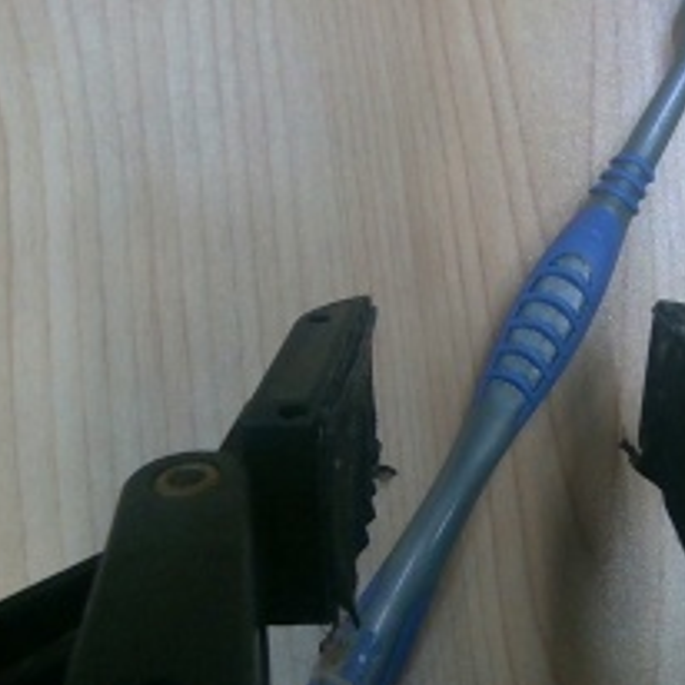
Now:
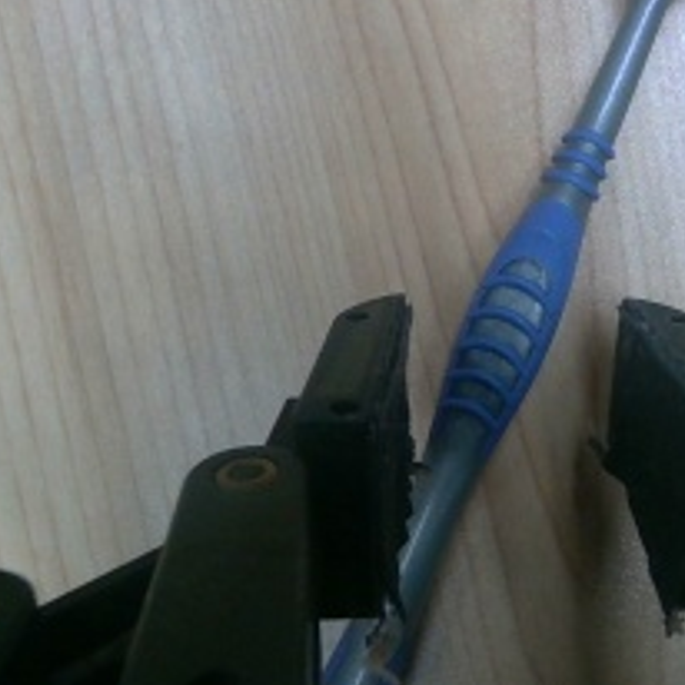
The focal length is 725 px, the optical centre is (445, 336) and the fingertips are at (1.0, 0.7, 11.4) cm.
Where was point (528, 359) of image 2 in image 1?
[567, 340]
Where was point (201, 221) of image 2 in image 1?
[286, 203]
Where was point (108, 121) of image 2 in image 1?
[215, 108]
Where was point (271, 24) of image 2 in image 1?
[368, 43]
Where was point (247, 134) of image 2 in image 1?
[336, 132]
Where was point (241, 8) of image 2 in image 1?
[344, 27]
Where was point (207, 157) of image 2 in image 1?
[299, 149]
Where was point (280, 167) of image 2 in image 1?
[362, 164]
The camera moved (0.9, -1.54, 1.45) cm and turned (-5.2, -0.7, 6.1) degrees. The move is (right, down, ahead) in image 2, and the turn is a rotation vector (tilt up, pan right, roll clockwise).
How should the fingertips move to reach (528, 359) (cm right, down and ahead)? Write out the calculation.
Match in image 1: (567, 340)
Lens distortion: small
Without the rotation = (567, 340) rotated by (5.2, 0.7, -6.1) degrees = (573, 261)
Parallax in y = 261 - 359 = -98 px
Pixels from centre = 261 - 336 = -75 px
Depth = (focal length * move down - pixels from centre * move ahead) / parallax = (725 * (-1.54) - (-75) * 1.45) / (-98) = (-1116.5 - (-108.75)) / (-98) = -1007.75 / (-98) = 10.3 cm
Right of the camera = (x - centre x) * depth / focal length = (528 - 445) * 10.3 / 725 = 1.2 cm
Down from the camera = (y - centre y) * depth / focal length = (359 - 336) * 10.3 / 725 = 0.3 cm
Offset = (right, down, depth) - fingertips = (1.2, 0.3, 10.3) - (1.0, 0.7, 11.4) = (0.2, -0.4, -1.1) cm
Between the fingers? yes
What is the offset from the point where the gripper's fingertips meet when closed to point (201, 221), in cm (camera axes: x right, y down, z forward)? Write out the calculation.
Match in image 1: (286, 203)
Lens distortion: small
Without the rotation = (286, 203) rotated by (5.2, 0.7, -6.1) degrees = (275, 152)
Parallax in x = 275 - 201 = 74 px
Pixels from centre = 275 - 445 = -170 px
Depth = (focal length * move right - pixels from centre * move ahead) / parallax = (725 * 0.9 - (-170) * 1.45) / 74 = (652.5 - (-246.5)) / 74 = 899 / 74 = 12.1 cm
Right of the camera = (x - centre x) * depth / focal length = (201 - 445) * 12.1 / 725 = -4.1 cm
Down from the camera = (y - centre y) * depth / focal length = (221 - 336) * 12.1 / 725 = -1.9 cm
Offset = (right, down, depth) - fingertips = (-4.1, -1.9, 12.1) - (1.0, 0.7, 11.4) = (-5.1, -2.6, 0.7) cm
Between the fingers? no
